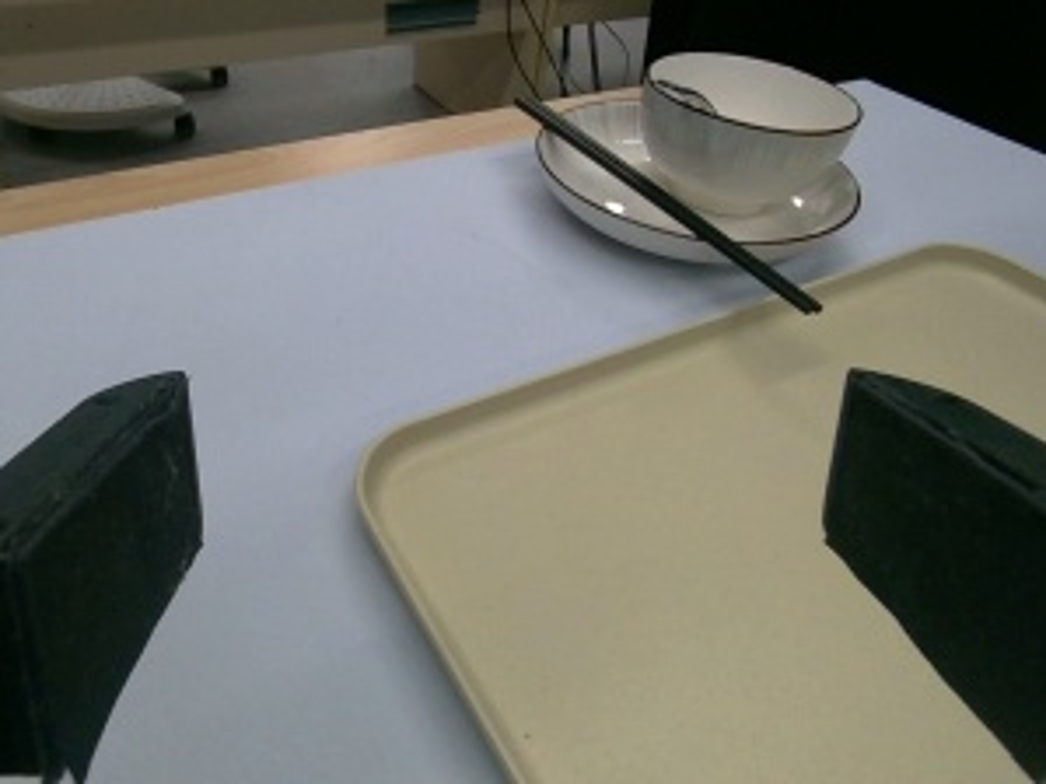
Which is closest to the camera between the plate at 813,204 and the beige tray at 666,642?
the beige tray
